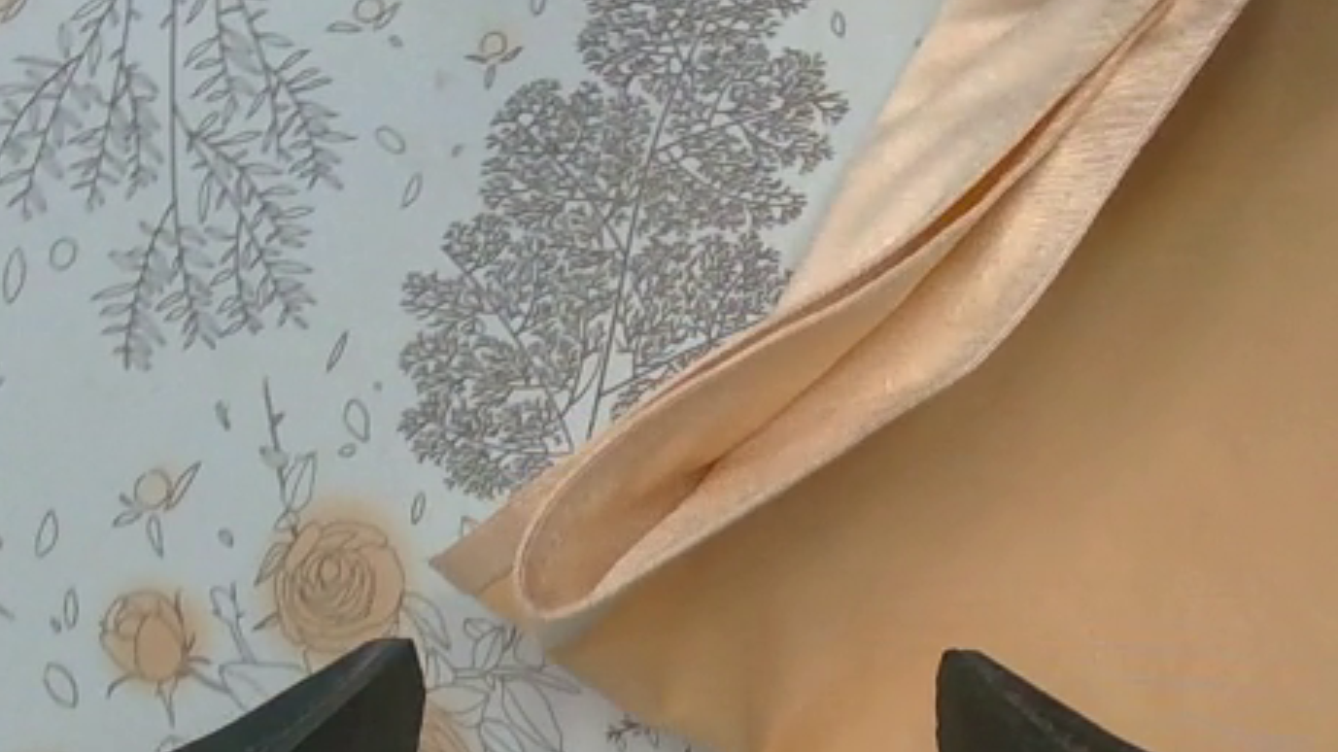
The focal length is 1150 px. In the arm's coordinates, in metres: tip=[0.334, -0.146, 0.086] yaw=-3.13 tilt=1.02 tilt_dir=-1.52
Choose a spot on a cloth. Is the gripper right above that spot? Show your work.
Cloth: at (1286, 496)
Going straight down, the gripper lands at: (698, 678)
Error right in the image ≈ 0.109 m
Error up in the image ≈ 0.035 m
Image right, in the arm's axes = (cos(yaw), sin(yaw)) = (cos(-3.13), sin(-3.13)) = (-1.000, -0.012)
Image up, in the arm's axes = (-sin(yaw), cos(yaw)) = (0.012, -1.000)
Move = error right · image right + error up · image up = 0.109 · (-1.000, -0.012) + 0.035 · (0.012, -1.000) = (-0.109, -0.036) m
Target = tip + move = (0.334, -0.146) + (-0.109, -0.036) = (0.225, -0.182) m
Length of the move = √((-0.109)² + (-0.036)²) = 0.115 m
Lined up (within 0.02 m)? 0.115 ≥ 0.02, so no
